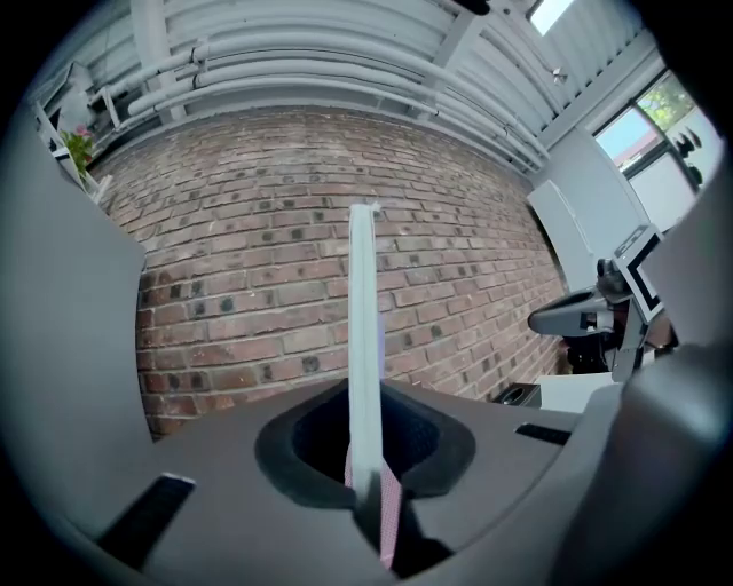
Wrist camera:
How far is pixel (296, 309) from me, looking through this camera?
0.408 metres
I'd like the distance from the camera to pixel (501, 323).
0.591 metres
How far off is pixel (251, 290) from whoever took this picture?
0.391 metres
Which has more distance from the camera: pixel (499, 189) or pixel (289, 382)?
pixel (499, 189)
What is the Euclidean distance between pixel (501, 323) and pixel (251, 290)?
0.872 metres
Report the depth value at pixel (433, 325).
0.499 metres
